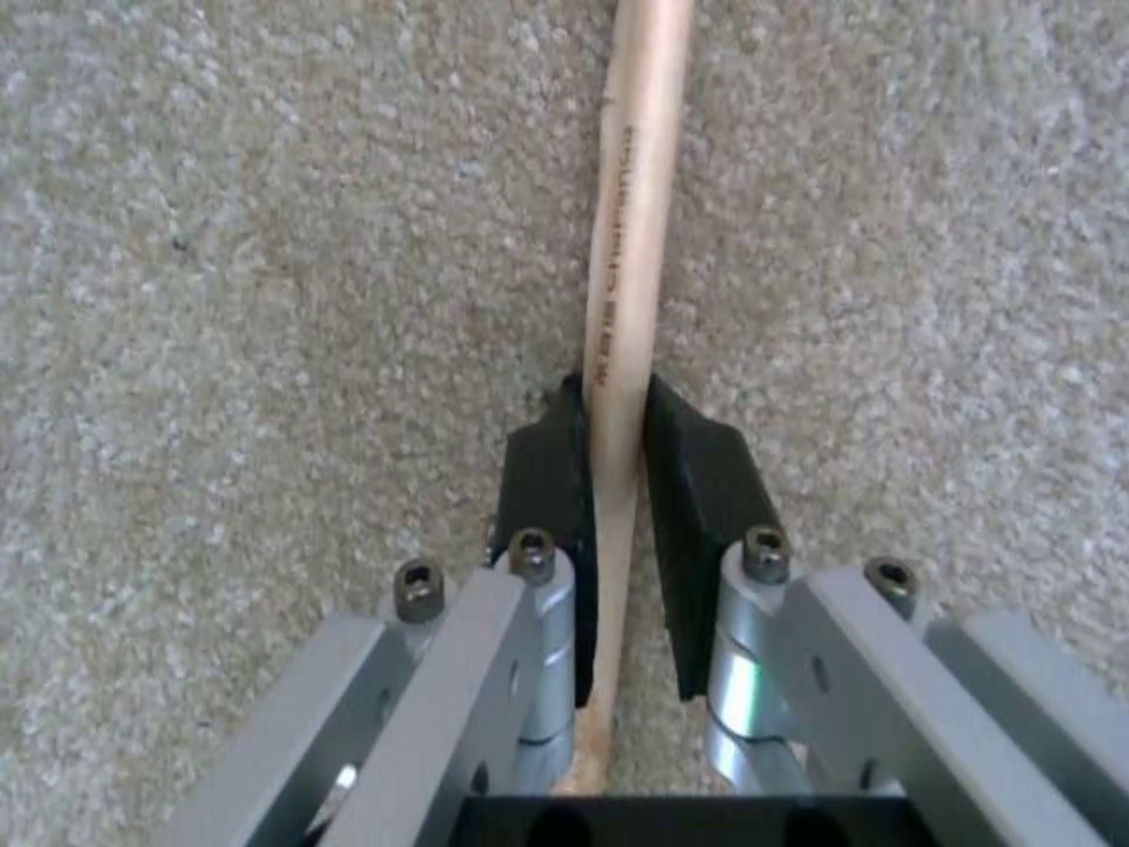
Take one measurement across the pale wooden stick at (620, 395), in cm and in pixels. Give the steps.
True size ≈ 1.3 cm
Opposite edges: (582, 391), (646, 398)
Size in pixels = √((646 - 582)² + (398 - 391)²) = 64 px
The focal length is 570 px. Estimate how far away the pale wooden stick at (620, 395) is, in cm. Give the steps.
Depth = focal length × true size / size in pixels = 570 × 1.3 / 64 = 11.6 cm
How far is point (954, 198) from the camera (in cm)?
11.8
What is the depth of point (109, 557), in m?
0.13
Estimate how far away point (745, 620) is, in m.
0.08
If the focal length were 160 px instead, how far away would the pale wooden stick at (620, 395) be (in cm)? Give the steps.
Depth = focal length × true size / size in pixels = 160 × 1.3 / 64 = 3.2 cm
